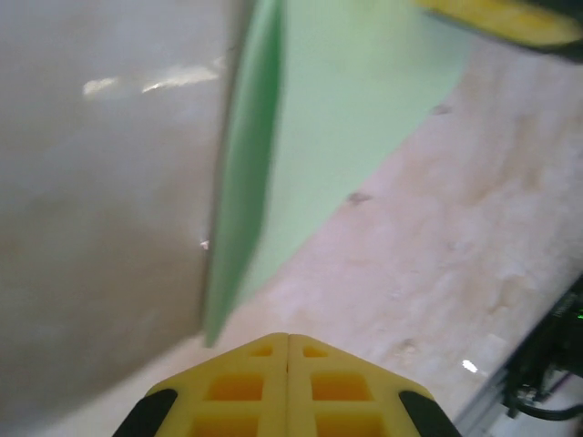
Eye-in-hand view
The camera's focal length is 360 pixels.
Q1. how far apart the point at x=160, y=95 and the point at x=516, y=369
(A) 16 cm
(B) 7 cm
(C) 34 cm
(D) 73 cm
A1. C

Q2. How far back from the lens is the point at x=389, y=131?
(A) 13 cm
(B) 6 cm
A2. A

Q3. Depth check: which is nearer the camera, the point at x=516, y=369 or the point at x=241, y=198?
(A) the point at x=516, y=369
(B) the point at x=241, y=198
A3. B

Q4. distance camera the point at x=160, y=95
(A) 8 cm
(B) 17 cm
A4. A

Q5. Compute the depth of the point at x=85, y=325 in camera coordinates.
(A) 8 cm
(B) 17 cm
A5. A

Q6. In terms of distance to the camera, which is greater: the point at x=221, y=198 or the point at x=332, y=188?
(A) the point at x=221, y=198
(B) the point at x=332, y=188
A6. B

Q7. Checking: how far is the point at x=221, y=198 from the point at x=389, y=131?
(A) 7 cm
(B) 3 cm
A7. A

